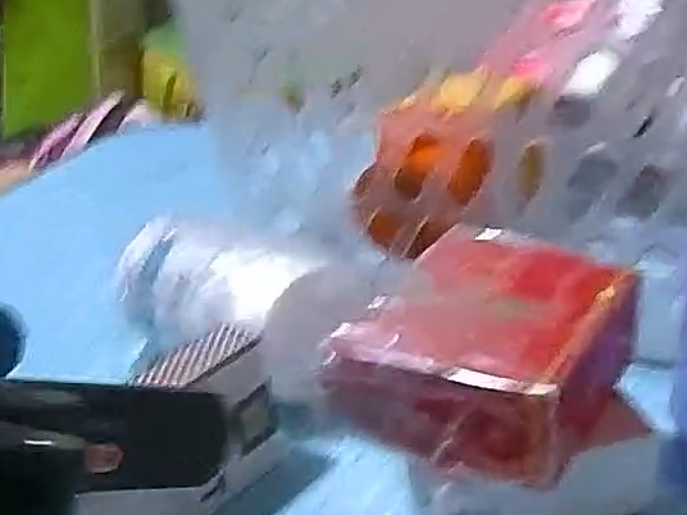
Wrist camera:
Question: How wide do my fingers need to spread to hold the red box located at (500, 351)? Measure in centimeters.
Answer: 5.2 cm

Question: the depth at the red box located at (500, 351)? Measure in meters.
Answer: 0.177 m

